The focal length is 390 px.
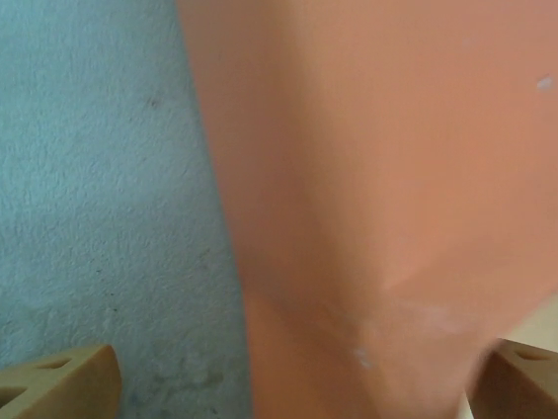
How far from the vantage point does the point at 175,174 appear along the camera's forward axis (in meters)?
0.11

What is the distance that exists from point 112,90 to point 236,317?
73mm

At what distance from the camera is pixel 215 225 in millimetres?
112

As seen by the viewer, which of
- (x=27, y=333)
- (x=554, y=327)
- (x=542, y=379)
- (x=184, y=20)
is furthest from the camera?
(x=554, y=327)

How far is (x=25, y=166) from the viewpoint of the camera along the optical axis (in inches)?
3.88

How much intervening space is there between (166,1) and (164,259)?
0.08 metres

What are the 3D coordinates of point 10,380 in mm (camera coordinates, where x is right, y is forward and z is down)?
(-52, 73, 33)

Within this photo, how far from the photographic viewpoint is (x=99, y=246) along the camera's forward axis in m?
0.10

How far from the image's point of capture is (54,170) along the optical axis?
10.0 cm

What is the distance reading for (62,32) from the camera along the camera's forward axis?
106mm

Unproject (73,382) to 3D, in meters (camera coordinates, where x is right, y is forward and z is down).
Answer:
(-0.041, 0.077, 0.035)

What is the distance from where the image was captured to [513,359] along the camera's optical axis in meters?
0.08

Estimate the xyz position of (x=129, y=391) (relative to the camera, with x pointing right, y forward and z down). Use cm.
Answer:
(-3.9, 9.9, 4.7)

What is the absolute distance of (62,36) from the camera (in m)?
0.10

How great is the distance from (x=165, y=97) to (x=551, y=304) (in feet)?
0.52

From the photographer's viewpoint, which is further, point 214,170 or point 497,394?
point 214,170

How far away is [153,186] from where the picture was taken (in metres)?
0.11

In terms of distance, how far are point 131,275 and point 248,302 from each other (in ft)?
0.11

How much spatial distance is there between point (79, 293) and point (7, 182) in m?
0.03

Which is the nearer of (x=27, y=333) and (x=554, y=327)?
(x=27, y=333)

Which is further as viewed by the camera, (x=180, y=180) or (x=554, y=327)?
(x=554, y=327)

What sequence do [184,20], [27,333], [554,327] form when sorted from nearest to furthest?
[27,333]
[184,20]
[554,327]

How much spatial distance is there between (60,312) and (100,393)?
2.4 cm
